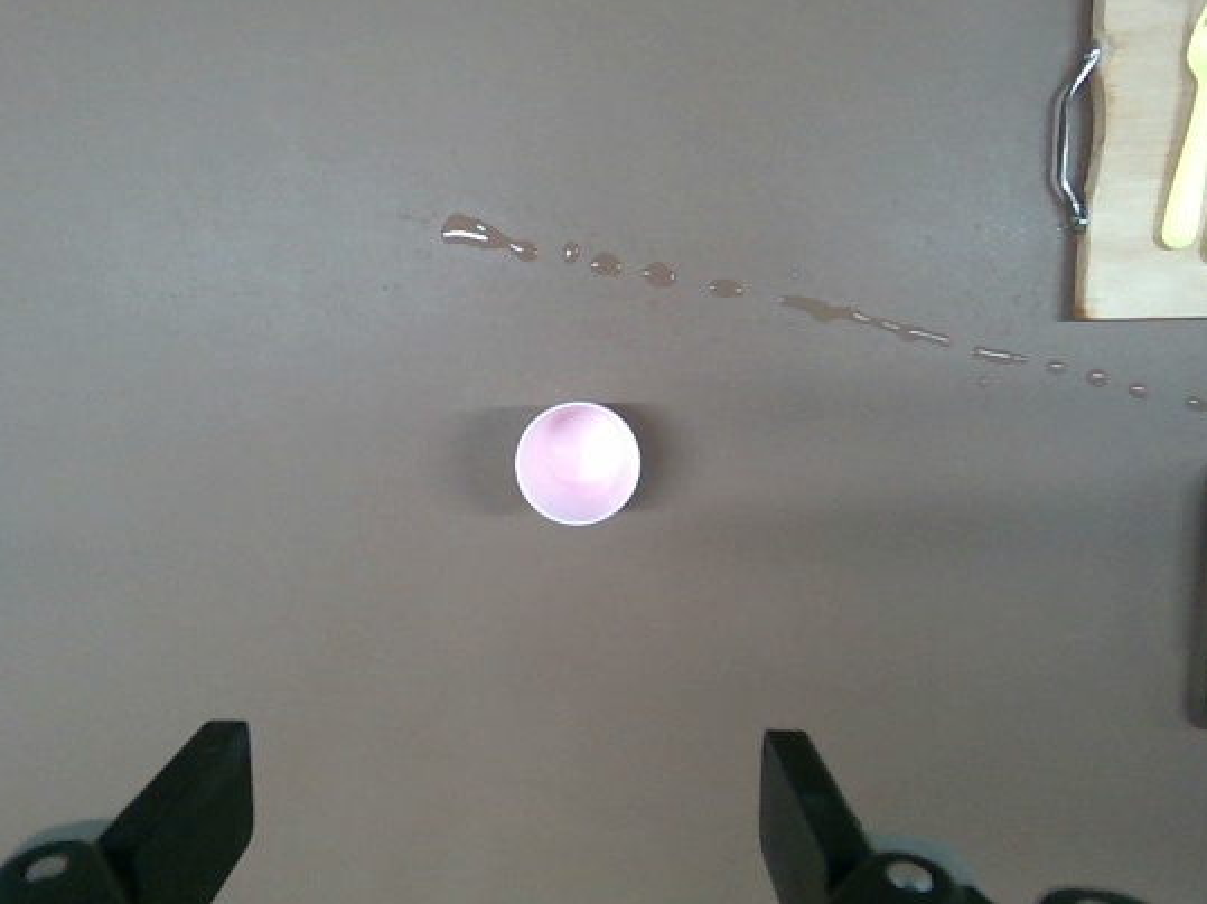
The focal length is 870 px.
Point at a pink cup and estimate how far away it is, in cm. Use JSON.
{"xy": [578, 457], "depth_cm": 60.8}
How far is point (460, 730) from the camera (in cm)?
65.2
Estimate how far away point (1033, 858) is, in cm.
65.6
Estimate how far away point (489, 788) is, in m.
0.659
